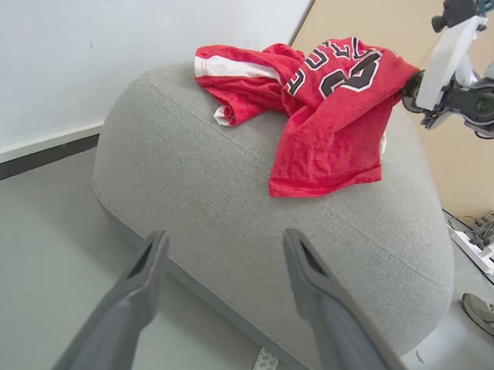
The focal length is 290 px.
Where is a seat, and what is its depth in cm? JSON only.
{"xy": [207, 185], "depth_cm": 37.9}
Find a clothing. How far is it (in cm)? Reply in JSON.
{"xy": [329, 128], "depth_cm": 30.8}
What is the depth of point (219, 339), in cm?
53.0
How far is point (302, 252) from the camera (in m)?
0.093
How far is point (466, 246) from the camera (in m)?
1.271
